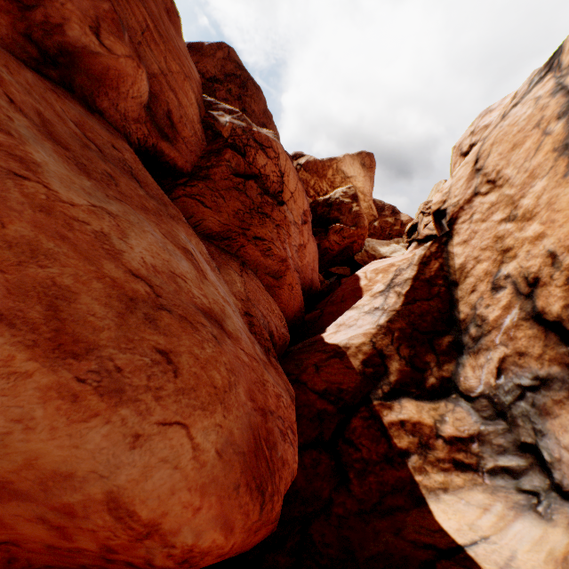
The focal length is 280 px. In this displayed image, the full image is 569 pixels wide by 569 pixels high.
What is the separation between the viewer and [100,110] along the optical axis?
1157 cm

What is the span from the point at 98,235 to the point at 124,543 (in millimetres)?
4953

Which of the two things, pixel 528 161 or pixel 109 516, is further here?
pixel 528 161

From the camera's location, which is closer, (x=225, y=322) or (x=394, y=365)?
(x=225, y=322)

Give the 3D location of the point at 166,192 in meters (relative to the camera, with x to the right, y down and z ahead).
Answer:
(-6.12, -4.78, 14.77)

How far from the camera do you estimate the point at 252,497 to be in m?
4.92

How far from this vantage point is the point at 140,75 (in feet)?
40.7

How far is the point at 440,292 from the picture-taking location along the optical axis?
39.2 ft

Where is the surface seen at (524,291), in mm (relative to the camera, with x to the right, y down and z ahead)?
(7509, 208, 8883)

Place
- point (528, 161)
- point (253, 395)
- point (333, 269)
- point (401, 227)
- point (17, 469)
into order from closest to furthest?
point (17, 469) → point (253, 395) → point (528, 161) → point (333, 269) → point (401, 227)

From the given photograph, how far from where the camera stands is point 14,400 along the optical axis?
3.53 m

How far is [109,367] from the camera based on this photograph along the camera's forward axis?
4133 millimetres

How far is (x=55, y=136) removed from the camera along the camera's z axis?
6961mm

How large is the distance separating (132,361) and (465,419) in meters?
10.5

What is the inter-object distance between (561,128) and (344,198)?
111ft

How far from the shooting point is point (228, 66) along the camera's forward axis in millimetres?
38062

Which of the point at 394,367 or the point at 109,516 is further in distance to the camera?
the point at 394,367

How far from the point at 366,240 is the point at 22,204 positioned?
47.1m

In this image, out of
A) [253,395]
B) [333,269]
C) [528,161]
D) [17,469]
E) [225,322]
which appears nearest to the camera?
[17,469]

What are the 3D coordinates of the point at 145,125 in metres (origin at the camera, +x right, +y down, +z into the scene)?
(-6.71, -7.65, 13.71)

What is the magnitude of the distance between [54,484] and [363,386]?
9.07 meters

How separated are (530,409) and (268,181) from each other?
19128 mm

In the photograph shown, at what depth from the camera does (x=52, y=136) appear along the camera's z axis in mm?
6855
